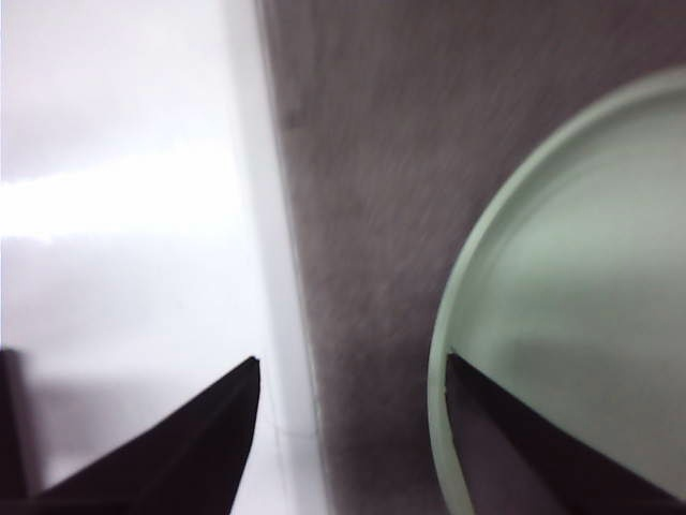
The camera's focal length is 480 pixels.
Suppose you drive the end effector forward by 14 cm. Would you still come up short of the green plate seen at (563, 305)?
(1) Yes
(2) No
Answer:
(2)
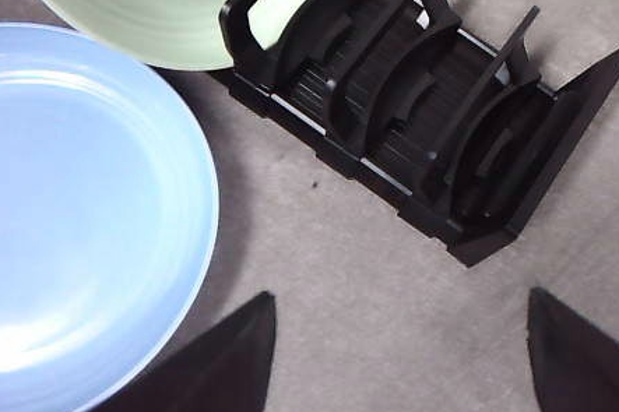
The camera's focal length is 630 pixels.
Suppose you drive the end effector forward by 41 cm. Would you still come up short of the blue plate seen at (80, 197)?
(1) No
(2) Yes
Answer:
(1)
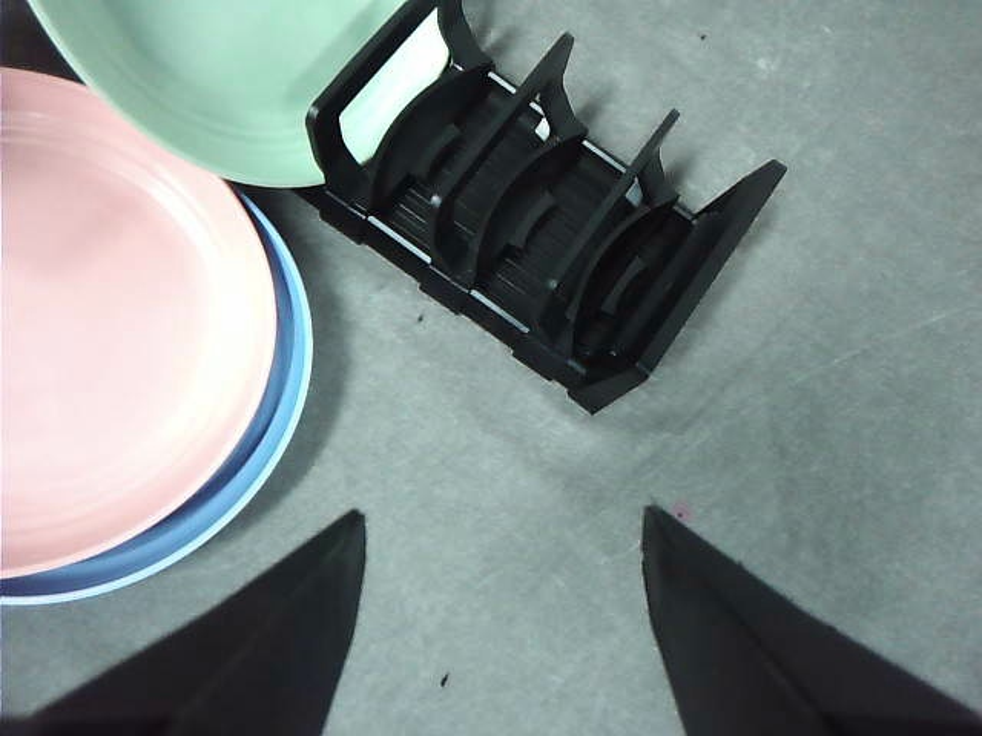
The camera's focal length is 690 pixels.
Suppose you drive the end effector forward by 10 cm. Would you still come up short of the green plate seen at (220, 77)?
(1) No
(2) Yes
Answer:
(2)
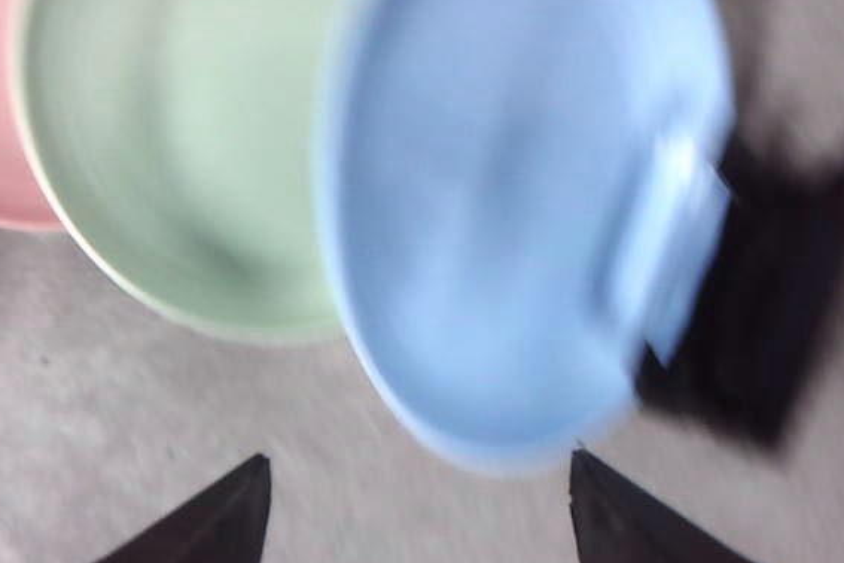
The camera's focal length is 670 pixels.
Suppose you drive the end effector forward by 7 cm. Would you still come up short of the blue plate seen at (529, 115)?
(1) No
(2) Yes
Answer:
(2)
